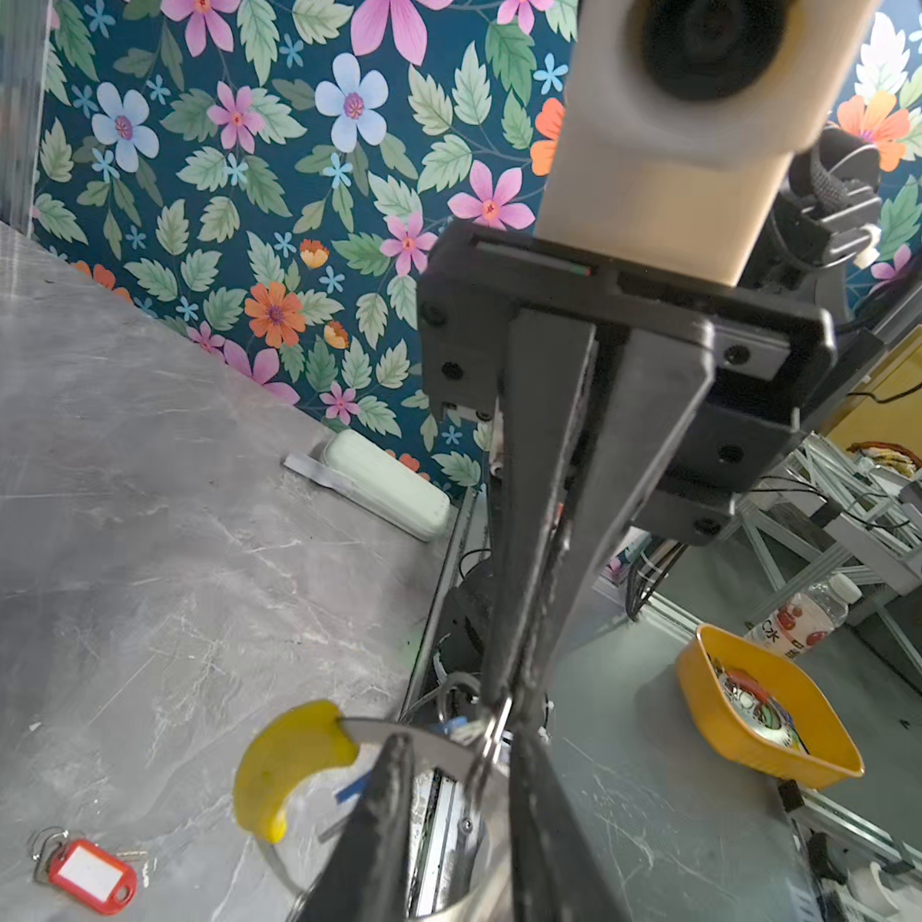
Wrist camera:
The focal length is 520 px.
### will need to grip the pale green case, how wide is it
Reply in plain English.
I'd estimate 71 mm.

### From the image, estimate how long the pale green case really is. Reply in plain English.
About 182 mm.

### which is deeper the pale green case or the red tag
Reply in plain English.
The pale green case is further.

